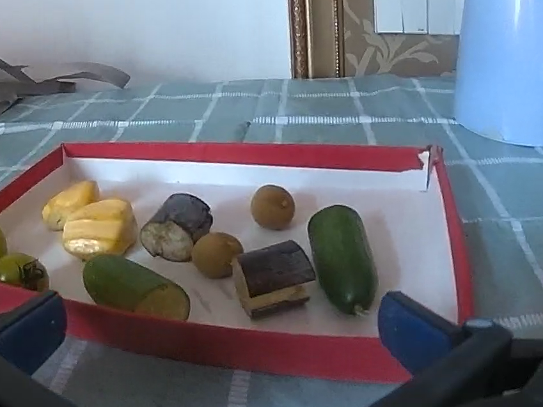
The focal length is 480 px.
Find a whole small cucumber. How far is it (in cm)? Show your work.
Position in the image: (341, 254)
Opposite edges: (315, 268), (371, 253)
Span in pixels = sqrt((371 - 315)**2 + (268 - 253)**2) = 58 px
True span ~ 3.1 cm
Depth = focal length * true span / span in pixels = 480 * 3.1 / 58 = 25.7 cm
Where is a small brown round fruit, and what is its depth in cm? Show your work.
Position in the image: (213, 252)
Opposite edges: (204, 275), (226, 234)
Span in pixels = sqrt((226 - 204)**2 + (275 - 234)**2) = 47 px
True span ~ 2.7 cm
Depth = focal length * true span / span in pixels = 480 * 2.7 / 47 = 27.6 cm
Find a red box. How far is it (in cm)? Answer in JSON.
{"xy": [398, 188], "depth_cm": 34.0}
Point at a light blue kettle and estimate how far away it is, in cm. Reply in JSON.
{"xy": [523, 87], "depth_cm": 39.6}
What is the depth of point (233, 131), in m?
0.490
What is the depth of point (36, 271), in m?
0.252
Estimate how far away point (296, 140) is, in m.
0.454
